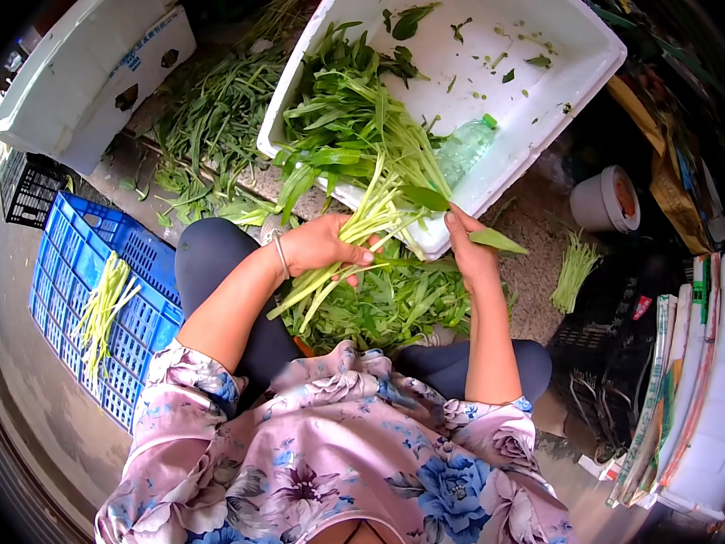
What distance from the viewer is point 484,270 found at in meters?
0.34

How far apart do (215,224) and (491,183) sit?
41.3cm

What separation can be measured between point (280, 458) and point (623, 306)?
873mm

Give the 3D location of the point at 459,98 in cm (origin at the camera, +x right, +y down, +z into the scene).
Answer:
(20.5, -38.3, 50.4)

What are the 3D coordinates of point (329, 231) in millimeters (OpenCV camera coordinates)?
(-39, -47, 323)

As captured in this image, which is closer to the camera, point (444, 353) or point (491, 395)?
point (491, 395)

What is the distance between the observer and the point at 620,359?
1.391 ft

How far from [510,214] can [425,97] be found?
1.391ft

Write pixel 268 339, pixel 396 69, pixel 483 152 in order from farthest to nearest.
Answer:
pixel 483 152
pixel 396 69
pixel 268 339

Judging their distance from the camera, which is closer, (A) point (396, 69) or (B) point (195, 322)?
(B) point (195, 322)

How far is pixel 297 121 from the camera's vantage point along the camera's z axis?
0.49m

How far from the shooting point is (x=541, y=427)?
33.99 inches

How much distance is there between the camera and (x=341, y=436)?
236mm

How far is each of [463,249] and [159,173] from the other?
0.93 metres

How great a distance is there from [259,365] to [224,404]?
0.328 ft

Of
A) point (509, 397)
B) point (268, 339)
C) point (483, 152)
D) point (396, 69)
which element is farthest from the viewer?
point (483, 152)

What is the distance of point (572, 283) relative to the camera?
0.70 metres

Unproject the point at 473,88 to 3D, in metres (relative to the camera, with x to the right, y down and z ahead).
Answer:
(0.233, -0.404, 0.480)

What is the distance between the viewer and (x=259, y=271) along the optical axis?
29.0 centimetres

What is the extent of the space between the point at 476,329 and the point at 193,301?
38.4 cm

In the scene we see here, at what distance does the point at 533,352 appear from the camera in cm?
42.0

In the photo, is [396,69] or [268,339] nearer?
[268,339]

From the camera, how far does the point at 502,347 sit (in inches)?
12.98
